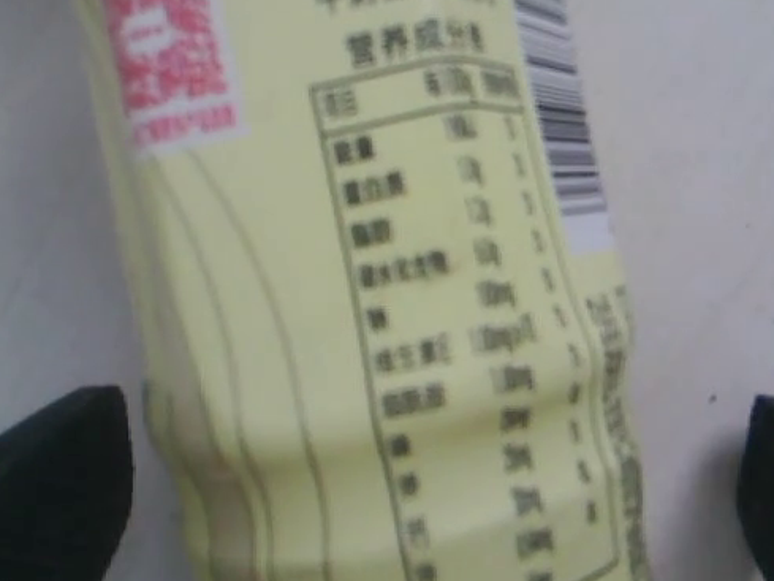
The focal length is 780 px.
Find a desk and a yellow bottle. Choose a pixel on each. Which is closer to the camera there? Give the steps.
Desk: pixel (758, 136), depth ≈ 12.4 cm
Yellow bottle: pixel (361, 295), depth ≈ 7.2 cm
Comparison: 7.2 < 12.4
Closer to the camera: yellow bottle
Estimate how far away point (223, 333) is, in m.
0.074
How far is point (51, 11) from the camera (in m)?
0.140
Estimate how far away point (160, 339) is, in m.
0.080
